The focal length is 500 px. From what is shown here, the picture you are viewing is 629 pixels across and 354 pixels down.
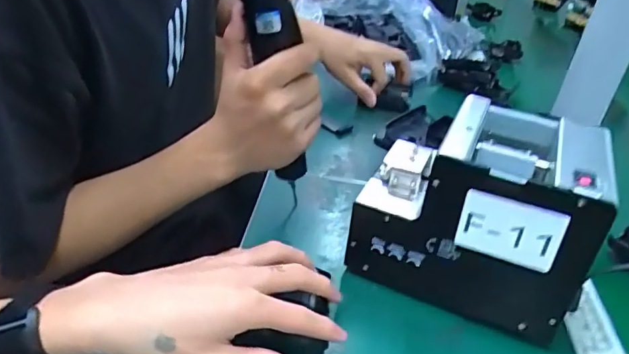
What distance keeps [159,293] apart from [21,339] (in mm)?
83

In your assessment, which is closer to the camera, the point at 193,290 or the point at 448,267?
the point at 193,290

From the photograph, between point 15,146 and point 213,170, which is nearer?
point 15,146

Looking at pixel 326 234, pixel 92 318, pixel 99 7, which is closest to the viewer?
pixel 92 318

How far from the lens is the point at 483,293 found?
402 mm

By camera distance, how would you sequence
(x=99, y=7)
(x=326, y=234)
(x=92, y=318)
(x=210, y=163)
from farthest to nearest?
1. (x=326, y=234)
2. (x=210, y=163)
3. (x=99, y=7)
4. (x=92, y=318)

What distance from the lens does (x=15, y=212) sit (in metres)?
0.383

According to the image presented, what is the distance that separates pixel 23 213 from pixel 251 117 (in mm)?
190

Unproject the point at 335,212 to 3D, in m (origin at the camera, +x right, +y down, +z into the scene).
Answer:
(0.022, 0.037, 0.522)

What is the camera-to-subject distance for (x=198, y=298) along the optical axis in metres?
0.324

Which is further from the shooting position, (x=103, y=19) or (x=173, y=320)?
(x=103, y=19)

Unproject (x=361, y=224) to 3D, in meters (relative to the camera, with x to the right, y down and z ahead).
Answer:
(0.040, 0.040, 0.420)

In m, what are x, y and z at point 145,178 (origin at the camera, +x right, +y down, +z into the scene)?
(-0.152, 0.001, 0.451)

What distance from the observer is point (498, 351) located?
1.306 ft

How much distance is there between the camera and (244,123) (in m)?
0.424

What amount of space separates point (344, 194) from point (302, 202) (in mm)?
49

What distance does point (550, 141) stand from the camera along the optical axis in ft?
1.406

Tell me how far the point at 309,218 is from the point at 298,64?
0.174 m

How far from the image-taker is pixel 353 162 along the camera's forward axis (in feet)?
1.955

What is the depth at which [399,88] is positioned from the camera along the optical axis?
75.2cm

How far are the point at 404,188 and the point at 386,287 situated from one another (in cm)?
9.1

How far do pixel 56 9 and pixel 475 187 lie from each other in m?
0.319

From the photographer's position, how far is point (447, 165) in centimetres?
36.3
